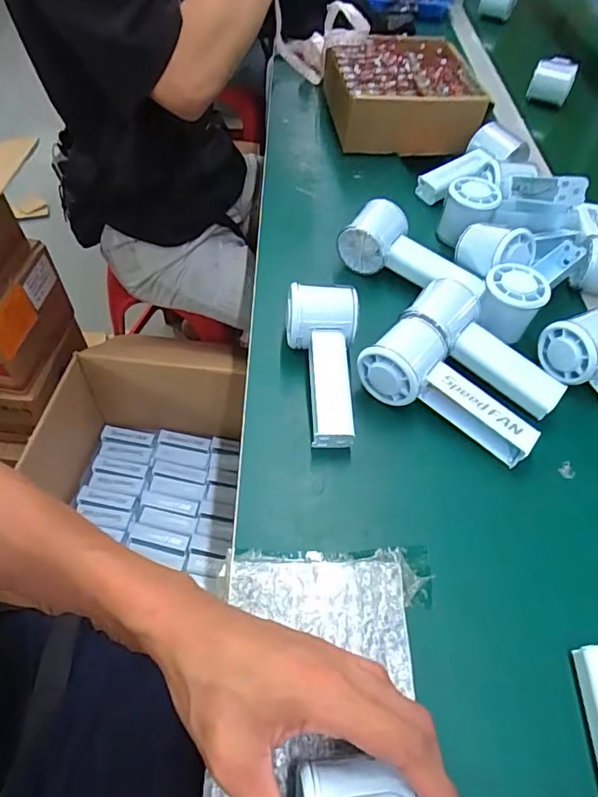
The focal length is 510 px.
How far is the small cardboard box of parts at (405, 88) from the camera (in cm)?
69.7
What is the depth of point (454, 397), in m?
0.395
